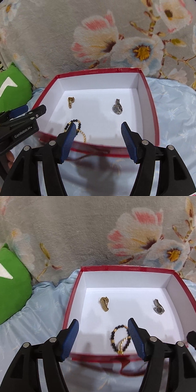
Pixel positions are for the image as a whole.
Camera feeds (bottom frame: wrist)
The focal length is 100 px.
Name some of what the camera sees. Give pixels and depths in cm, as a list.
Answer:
- pale blue patterned bedspread [41, 311]: 28.0 cm
- dark dial [158, 309]: 25.8 cm

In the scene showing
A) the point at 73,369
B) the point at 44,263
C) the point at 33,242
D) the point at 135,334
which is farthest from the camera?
the point at 44,263

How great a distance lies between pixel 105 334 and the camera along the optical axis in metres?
0.233

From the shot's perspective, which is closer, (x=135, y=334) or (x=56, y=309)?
(x=135, y=334)

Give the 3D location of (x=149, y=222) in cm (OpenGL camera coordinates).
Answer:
(14.9, 20.9, -20.6)

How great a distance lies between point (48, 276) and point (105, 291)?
24.6 centimetres

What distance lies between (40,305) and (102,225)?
0.317m

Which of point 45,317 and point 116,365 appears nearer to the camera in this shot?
point 116,365

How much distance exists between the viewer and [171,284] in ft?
0.959

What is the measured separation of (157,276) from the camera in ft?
0.961

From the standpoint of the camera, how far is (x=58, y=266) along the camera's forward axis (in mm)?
335

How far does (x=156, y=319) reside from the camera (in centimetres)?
24.8

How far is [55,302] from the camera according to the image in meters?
0.296

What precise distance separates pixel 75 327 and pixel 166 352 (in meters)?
0.095

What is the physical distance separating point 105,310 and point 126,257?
0.194 meters

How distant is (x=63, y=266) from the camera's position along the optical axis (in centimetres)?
33.8

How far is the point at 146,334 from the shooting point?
0.256ft

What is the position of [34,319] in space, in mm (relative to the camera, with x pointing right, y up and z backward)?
(-205, -82, -263)
